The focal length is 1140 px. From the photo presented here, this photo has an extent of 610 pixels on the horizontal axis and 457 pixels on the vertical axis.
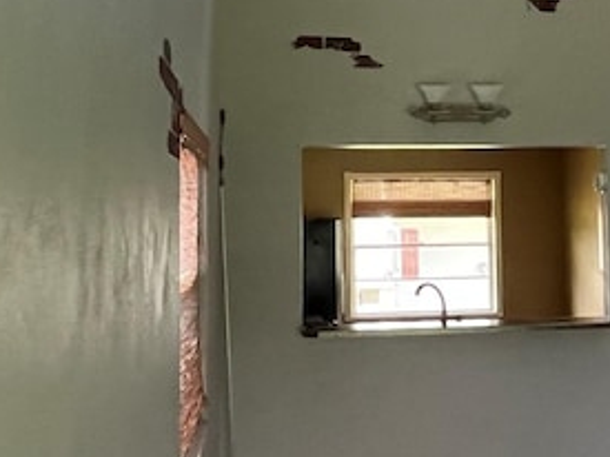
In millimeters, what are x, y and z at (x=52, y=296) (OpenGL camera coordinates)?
(-352, -92, -1676)

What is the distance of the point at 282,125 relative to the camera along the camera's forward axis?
5.99 m

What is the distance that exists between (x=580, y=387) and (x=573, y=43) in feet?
6.14

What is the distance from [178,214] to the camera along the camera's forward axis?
376cm

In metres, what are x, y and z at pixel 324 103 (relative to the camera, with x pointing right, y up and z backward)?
(0.10, 0.66, -6.00)

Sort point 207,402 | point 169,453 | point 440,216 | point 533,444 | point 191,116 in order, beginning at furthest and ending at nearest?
point 440,216, point 533,444, point 207,402, point 191,116, point 169,453

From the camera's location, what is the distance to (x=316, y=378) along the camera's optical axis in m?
6.06

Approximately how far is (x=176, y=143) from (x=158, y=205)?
1.45 feet

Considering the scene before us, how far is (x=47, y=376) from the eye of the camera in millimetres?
1656

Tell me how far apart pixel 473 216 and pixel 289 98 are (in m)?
2.42

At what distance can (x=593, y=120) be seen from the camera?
6.07 m

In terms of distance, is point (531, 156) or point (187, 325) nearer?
point (187, 325)

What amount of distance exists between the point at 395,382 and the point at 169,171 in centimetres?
297

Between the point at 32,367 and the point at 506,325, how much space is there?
479 cm

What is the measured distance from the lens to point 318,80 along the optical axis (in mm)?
5994

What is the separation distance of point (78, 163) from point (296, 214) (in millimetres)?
4124

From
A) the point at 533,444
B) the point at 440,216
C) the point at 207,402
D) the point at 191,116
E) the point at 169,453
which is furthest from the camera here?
the point at 440,216

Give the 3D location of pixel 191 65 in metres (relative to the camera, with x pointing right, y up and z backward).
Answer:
(-0.42, 0.61, -4.29)

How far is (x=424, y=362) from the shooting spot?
20.0 ft

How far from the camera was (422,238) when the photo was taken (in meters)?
7.86

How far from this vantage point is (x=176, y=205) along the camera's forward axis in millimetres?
3666

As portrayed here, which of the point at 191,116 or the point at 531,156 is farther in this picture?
the point at 531,156

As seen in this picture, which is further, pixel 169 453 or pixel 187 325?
pixel 187 325
